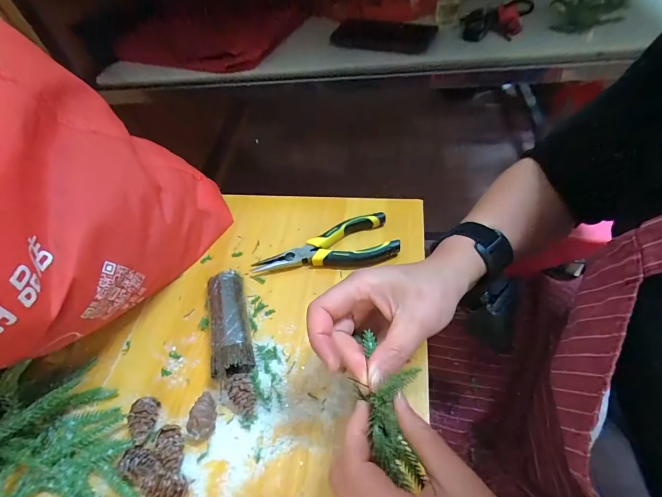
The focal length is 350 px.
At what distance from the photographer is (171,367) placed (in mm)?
332

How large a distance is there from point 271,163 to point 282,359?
0.560m

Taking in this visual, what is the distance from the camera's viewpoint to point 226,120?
68.1 cm

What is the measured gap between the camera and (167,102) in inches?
25.84

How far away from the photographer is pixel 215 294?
352 mm

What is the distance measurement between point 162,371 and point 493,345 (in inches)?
12.74

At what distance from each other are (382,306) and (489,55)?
507mm

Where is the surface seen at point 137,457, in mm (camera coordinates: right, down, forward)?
(-150, 162, 270)

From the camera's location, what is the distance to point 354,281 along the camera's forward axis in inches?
9.00

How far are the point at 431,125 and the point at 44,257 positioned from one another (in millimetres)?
593

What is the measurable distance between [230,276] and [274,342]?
0.273 ft

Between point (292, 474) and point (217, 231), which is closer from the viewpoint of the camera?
point (292, 474)

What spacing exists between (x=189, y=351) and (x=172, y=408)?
0.052m

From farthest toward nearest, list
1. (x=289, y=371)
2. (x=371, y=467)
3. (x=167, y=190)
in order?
(x=167, y=190), (x=289, y=371), (x=371, y=467)

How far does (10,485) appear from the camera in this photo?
0.918 feet

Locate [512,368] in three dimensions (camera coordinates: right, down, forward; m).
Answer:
(0.176, 0.116, 0.337)

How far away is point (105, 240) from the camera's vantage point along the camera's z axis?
0.962 feet

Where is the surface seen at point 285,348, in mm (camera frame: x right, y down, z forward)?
(-43, 95, 332)

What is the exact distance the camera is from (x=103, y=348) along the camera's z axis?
35.2 centimetres

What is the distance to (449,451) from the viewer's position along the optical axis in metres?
0.198

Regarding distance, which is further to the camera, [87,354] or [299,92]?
[299,92]

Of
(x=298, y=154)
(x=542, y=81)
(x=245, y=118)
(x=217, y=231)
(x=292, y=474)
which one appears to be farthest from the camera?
(x=298, y=154)

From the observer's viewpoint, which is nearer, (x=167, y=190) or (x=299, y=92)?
(x=167, y=190)
